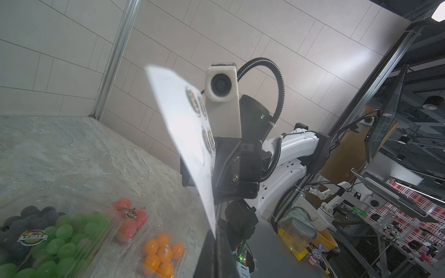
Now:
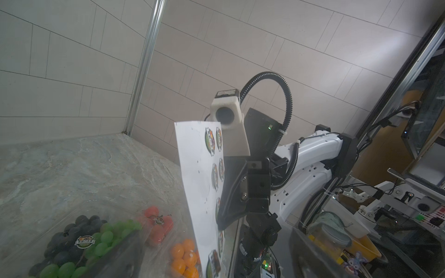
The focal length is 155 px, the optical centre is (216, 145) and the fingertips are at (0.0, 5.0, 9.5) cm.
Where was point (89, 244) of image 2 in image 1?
[38, 240]
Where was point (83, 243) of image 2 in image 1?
[31, 239]
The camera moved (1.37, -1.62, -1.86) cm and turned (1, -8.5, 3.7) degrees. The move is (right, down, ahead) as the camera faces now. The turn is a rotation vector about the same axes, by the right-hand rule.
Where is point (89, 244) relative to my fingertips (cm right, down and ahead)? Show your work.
Same point in image 1: (38, 240)
Lens distortion: small
With the camera's turn undone = (38, 240) rotated by (-1, 8.5, -3.7) degrees = (88, 240)
Shift in y = 240 − 244 = -4 px, too small to triangulate
Depth ≈ 24.3 cm
Right of the camera ≈ -19.9 cm
Down from the camera ≈ 14.5 cm
Offset = (right, down, depth) − fingertips = (-19.9, 14.5, 24.3) − (0.0, 5.0, 9.5) = (-19.9, 9.5, 14.8) cm
Between the fingers? no
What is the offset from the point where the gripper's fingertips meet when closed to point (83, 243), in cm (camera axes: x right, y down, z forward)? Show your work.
Same point in image 1: (31, 239)
Lens distortion: small
With the camera's turn undone = (31, 239) rotated by (-1, 8.5, -3.7) degrees = (82, 239)
Shift in y = 239 − 243 = -4 px, too small to triangulate
Depth ≈ 23.9 cm
Right of the camera ≈ -20.4 cm
Down from the camera ≈ 14.1 cm
Offset = (right, down, depth) − fingertips = (-20.4, 14.1, 23.9) − (0.0, 5.0, 9.5) = (-20.4, 9.1, 14.4) cm
Between the fingers? no
